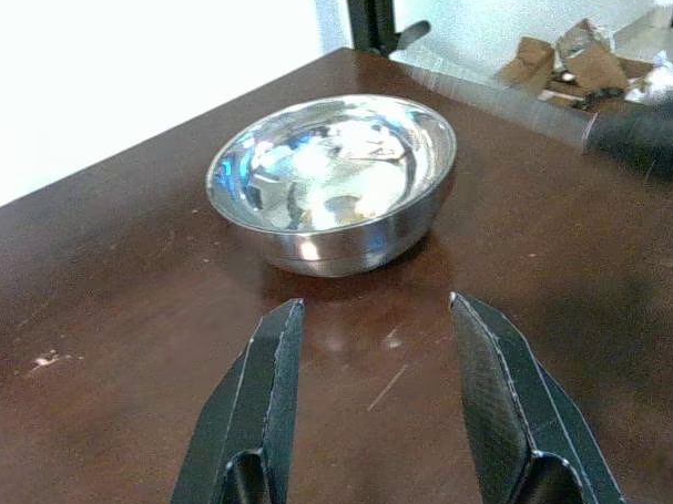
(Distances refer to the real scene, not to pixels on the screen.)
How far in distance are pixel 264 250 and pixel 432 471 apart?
0.492 ft

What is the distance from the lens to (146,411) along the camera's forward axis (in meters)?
0.247

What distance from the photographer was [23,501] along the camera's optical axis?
221 millimetres

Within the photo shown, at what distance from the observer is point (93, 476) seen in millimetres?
224

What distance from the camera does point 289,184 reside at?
1.106 ft

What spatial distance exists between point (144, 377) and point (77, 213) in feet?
0.821

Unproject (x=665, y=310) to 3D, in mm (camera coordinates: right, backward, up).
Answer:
(177, -238, -32)

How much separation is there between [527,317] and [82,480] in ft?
0.816

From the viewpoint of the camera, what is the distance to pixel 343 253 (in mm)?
256

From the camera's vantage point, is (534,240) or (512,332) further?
(534,240)

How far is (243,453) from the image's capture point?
65mm

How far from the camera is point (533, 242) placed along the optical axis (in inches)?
11.42

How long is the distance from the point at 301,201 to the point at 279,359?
257mm

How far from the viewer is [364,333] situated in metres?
0.259

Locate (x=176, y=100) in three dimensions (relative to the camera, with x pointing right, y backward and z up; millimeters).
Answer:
(-224, -628, 214)

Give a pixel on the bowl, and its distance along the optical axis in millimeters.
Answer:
(334, 176), 339 millimeters

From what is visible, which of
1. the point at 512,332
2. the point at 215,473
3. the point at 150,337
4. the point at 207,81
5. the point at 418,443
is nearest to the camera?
the point at 215,473

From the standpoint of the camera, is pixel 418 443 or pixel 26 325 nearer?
pixel 418 443
